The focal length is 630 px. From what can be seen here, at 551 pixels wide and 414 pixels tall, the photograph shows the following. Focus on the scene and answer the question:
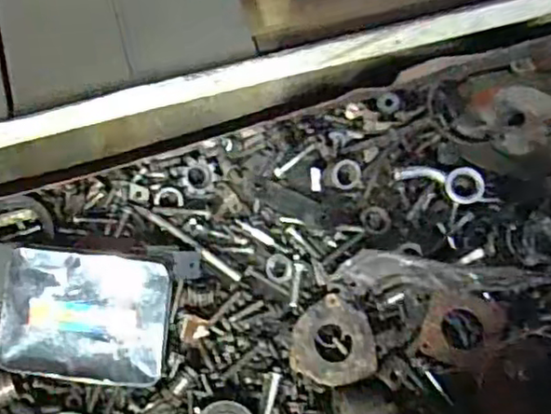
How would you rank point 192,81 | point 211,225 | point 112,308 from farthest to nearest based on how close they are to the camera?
point 211,225, point 112,308, point 192,81

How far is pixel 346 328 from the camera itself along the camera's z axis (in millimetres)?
507

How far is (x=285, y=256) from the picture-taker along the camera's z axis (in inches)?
20.60

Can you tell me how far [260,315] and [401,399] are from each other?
116mm

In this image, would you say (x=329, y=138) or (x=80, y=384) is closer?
(x=80, y=384)

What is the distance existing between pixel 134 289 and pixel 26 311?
84 mm

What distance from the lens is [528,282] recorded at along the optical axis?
1.701 ft

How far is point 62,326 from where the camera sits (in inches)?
18.18

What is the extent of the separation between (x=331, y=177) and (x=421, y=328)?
0.430 ft

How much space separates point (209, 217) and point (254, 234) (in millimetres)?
38

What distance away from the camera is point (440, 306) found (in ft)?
1.711

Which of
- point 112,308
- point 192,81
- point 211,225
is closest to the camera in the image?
point 192,81

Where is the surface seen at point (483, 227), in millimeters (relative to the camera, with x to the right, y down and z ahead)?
(154, 14, 537)

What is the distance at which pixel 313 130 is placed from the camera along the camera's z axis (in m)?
0.546

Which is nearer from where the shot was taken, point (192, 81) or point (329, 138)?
point (192, 81)

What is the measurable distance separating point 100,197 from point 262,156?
0.139 m

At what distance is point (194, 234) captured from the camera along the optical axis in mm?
516

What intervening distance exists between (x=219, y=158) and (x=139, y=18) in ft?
0.453

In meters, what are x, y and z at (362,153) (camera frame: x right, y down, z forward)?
(0.069, -0.046, 0.556)

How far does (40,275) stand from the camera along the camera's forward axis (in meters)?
0.461

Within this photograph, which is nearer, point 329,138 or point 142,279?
point 142,279

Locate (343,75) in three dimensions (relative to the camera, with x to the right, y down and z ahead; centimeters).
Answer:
(5.7, -11.5, 57.6)

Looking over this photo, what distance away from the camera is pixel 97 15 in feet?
1.428
